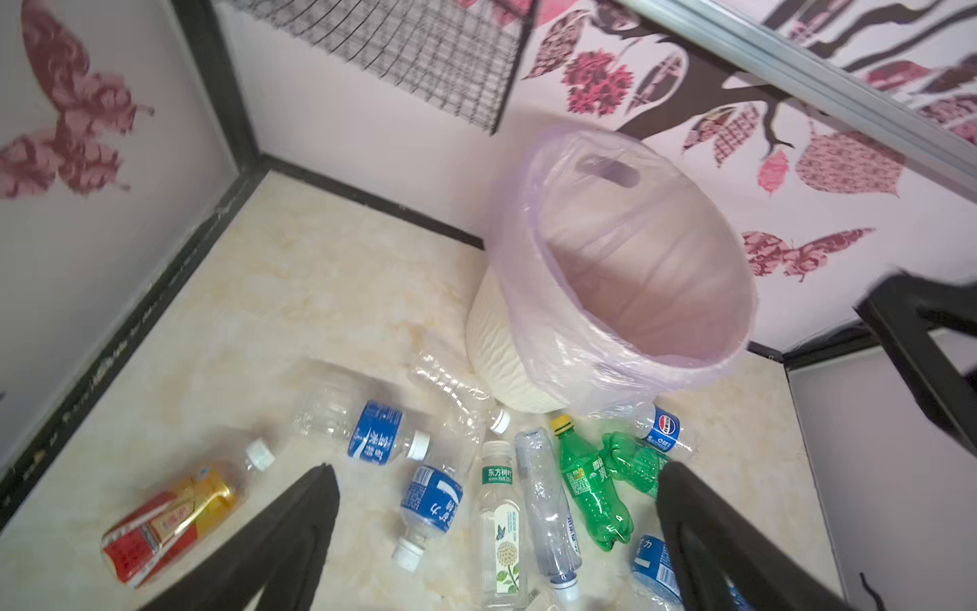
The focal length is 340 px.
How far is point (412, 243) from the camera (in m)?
0.598
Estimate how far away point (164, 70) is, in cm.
41.2
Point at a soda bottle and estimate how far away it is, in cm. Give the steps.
Pixel: (608, 523)
Endpoints: (570, 491), (606, 472)
Size in pixels = √((606 − 570)² + (491 − 472)²) = 41 px
Actual size ≈ 5.4 cm
Distance = focal length × actual size ÷ size in pixels = 340 × 5.4 ÷ 41 = 44.8 cm
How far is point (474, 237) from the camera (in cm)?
66.3
